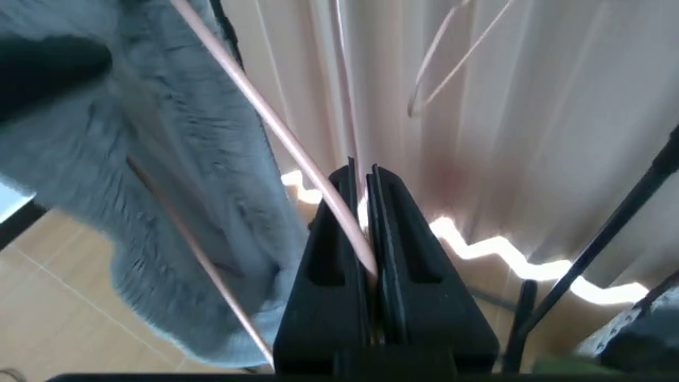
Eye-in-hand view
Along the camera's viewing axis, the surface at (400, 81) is 84.2 cm out.
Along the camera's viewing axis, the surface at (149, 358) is 114.3 cm out.
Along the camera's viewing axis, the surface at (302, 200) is 146.2 cm out.
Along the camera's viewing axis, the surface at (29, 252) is 151.5 cm out.
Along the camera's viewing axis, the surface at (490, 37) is 67.2 cm out.
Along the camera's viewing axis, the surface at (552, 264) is 106.3 cm out.
